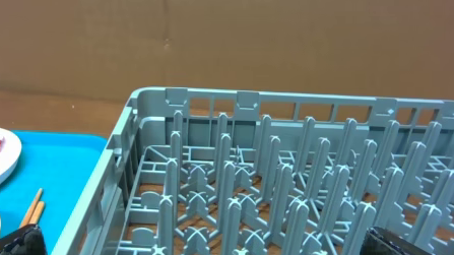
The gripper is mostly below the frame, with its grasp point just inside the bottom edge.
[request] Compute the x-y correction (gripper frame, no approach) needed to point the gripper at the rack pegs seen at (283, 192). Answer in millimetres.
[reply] 75 millimetres to the right and 113 millimetres down
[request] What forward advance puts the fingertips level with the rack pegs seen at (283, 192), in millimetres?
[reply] ~178 millimetres
